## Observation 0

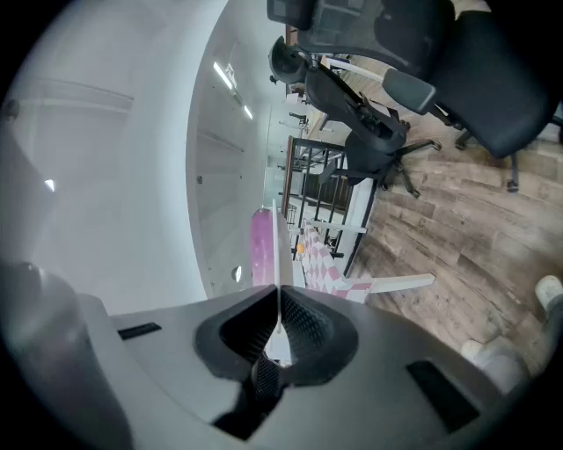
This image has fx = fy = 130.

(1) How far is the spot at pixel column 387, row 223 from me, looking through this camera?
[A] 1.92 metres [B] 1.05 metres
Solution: B
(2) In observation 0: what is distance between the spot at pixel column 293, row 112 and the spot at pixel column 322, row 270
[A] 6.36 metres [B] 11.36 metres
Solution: A
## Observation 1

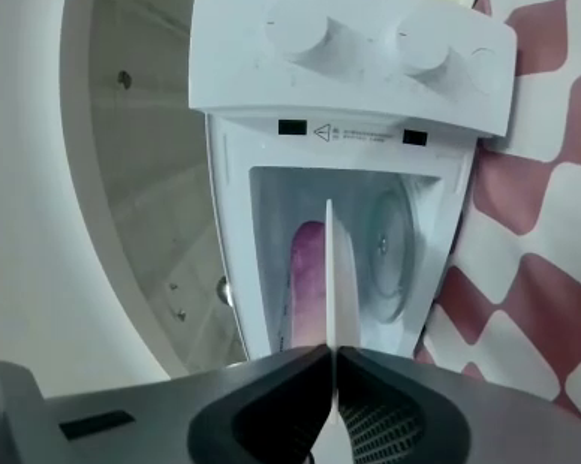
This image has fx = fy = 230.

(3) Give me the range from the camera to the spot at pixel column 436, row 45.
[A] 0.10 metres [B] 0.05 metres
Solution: A
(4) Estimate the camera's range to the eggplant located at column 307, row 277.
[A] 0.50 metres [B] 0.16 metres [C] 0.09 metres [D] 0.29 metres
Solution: B
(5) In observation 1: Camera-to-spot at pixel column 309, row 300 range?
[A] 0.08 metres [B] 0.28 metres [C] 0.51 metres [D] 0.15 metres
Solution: D
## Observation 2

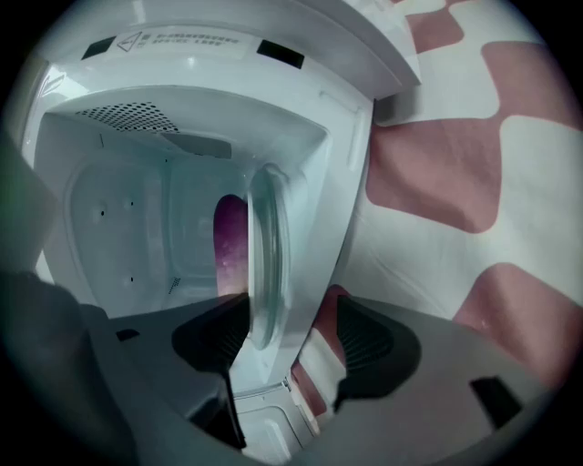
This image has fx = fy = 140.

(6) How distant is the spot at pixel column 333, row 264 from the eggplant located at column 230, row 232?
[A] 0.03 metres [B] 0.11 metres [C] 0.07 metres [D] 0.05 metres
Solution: B
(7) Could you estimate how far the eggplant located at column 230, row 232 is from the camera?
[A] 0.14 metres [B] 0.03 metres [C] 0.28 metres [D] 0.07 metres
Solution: A
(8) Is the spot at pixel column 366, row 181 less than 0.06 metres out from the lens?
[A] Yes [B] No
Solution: B
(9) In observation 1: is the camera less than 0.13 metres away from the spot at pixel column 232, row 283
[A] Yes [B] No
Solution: B
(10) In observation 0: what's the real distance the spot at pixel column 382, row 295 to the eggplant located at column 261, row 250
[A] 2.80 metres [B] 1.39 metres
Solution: B
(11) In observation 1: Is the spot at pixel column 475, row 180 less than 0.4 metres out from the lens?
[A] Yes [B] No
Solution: A
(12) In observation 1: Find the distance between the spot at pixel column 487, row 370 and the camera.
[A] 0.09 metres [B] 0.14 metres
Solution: B
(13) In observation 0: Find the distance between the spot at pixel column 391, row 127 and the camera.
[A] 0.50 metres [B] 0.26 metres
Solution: A
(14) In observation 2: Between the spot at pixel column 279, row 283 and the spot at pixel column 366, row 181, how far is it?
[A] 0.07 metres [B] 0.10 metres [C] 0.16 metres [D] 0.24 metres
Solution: B
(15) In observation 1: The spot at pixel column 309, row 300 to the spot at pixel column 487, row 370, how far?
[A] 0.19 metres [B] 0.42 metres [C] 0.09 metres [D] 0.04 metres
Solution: A
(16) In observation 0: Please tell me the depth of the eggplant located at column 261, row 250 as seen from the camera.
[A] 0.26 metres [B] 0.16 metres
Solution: B
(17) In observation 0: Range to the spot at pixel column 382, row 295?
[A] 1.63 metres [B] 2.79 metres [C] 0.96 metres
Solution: C
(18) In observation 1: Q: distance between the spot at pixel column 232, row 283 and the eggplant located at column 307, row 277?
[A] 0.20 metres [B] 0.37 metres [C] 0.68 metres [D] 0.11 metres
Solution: D
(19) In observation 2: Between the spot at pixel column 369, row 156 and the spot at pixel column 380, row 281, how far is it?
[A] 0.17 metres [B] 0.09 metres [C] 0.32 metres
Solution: B
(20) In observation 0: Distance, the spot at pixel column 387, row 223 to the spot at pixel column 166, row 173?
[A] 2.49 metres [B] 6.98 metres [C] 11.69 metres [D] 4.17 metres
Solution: A
